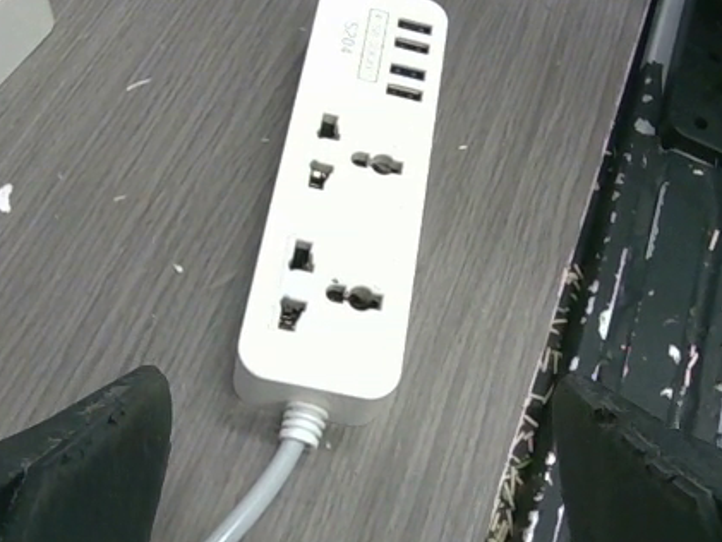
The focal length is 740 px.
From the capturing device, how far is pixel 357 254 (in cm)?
23.0

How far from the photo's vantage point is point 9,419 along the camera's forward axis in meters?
0.22

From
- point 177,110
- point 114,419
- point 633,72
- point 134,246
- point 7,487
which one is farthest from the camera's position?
point 633,72

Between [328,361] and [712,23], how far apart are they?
0.823ft

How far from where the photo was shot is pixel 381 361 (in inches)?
8.54

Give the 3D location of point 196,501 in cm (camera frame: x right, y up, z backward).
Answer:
(-4.9, -6.9, -22.0)

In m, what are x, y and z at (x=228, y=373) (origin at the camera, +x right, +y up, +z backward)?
(-0.042, -0.033, -0.239)

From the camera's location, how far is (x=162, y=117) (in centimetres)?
27.4

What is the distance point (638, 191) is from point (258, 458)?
18.6 cm

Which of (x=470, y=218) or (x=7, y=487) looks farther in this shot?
(x=470, y=218)

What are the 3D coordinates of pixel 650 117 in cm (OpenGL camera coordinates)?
(12.5, 6.6, -31.9)

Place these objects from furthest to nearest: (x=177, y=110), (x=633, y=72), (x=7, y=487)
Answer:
(x=633, y=72) > (x=177, y=110) > (x=7, y=487)

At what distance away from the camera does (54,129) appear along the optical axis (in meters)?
0.26

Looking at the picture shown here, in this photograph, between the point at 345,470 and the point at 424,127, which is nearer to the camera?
the point at 345,470

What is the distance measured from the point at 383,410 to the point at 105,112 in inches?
5.75

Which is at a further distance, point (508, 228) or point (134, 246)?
point (508, 228)

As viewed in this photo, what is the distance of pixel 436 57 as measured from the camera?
0.27 metres

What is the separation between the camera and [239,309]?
0.25 meters

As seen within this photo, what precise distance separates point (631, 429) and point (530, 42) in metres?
0.25

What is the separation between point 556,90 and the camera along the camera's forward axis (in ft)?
1.03

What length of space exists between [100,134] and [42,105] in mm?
24

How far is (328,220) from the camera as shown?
0.23m

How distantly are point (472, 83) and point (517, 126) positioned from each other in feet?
0.09
